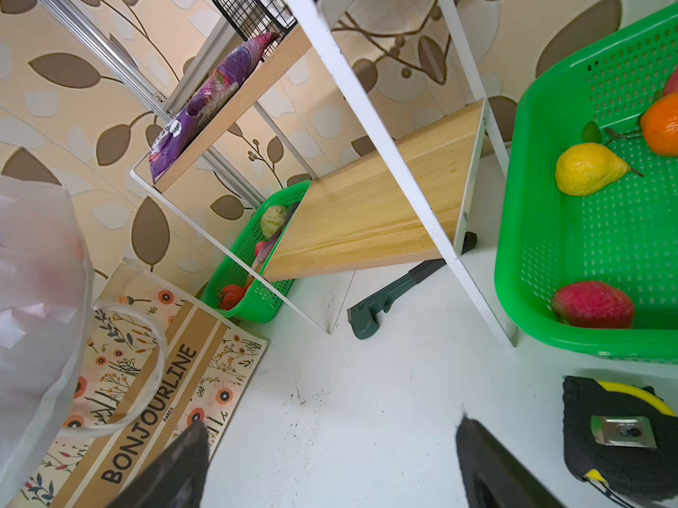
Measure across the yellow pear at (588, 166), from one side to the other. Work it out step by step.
Actual size ≈ 5.4 cm
Edges: (576, 145), (601, 189)
Size in the image = sqrt((601 - 576)^2 + (189 - 145)^2) = 51 px
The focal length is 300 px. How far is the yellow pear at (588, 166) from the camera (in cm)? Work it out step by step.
Distance = focal length * actual size / size in the image = 300 * 5.4 / 51 = 31.8 cm
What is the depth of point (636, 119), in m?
0.377
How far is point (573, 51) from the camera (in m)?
0.419
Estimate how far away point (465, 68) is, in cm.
31.8
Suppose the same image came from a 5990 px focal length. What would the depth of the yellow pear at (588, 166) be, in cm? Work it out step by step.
Distance = focal length * actual size / size in the image = 5990 * 5.4 / 51 = 634.2 cm
